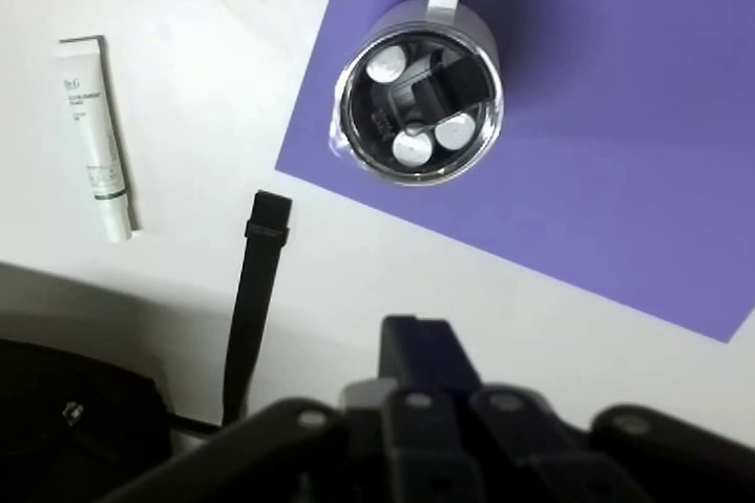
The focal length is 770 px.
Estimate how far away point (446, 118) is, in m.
0.40
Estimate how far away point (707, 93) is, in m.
0.45
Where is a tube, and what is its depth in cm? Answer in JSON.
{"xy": [90, 128], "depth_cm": 53.3}
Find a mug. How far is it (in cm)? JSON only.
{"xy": [423, 106], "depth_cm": 39.8}
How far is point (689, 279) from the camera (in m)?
0.51
